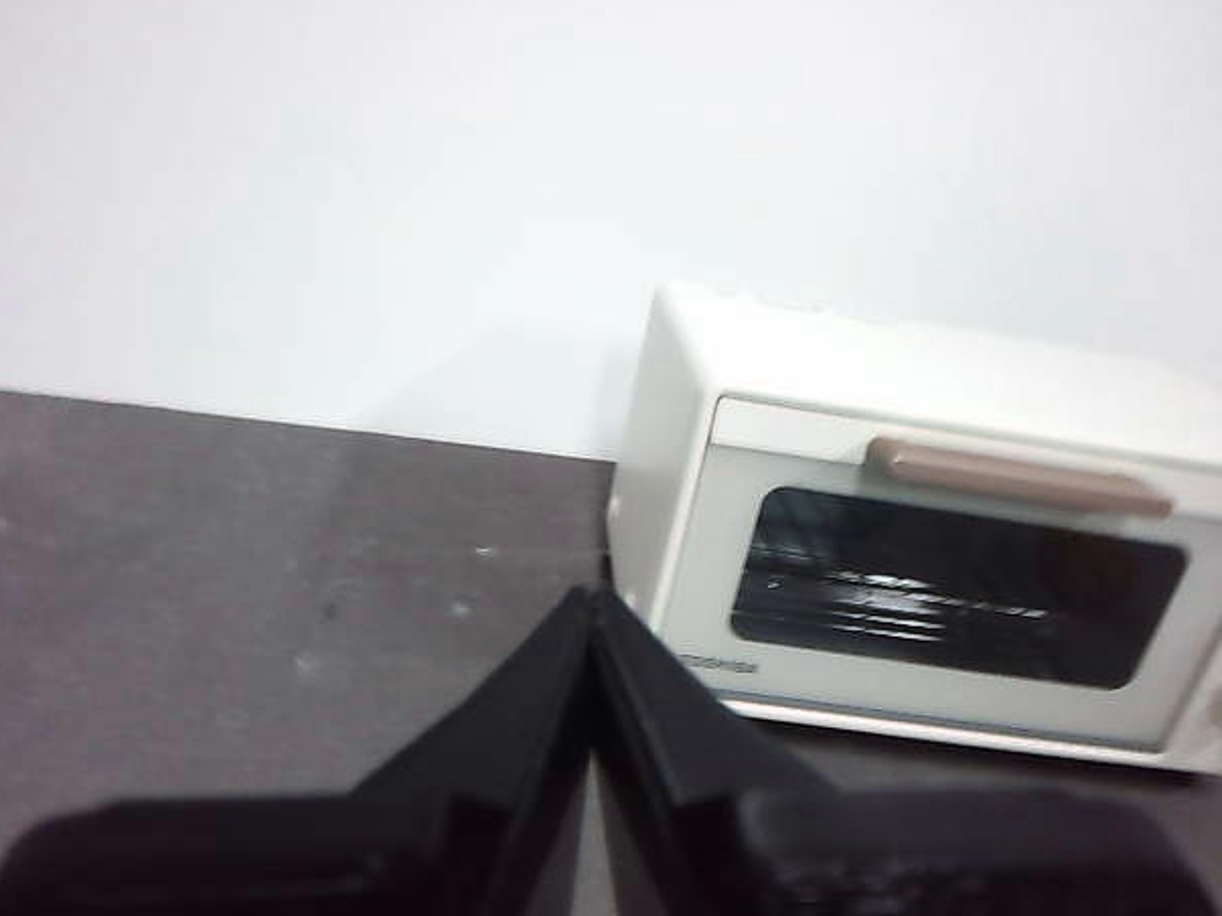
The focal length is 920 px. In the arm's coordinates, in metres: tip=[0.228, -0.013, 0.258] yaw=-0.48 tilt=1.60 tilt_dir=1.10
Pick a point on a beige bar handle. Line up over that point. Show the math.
Beige bar handle: at (923, 465)
Spot straight below the gripper: below the image
Offset right in the image ≈ 0.157 m
Offset up in the image ≈ 0.270 m
Image right, in the arm's axes = (cos(yaw), sin(yaw)) = (cos(-0.48), sin(-0.48)) = (0.887, -0.462)
Image up, in the arm's axes = (-sin(yaw), cos(yaw)) = (0.462, 0.887)
Move = offset right × image right + offset up × image up = 0.157 × (0.887, -0.462) + 0.270 × (0.462, 0.887) = (0.264, 0.167) m
New position = tip + move = (0.228, -0.013) + (0.264, 0.167) = (0.492, 0.154) m
Length of the move = √(0.264² + 0.167²) = 0.312 m
Lined up to begin with (within 0.02 m)? 0.312 ≥ 0.02, so no
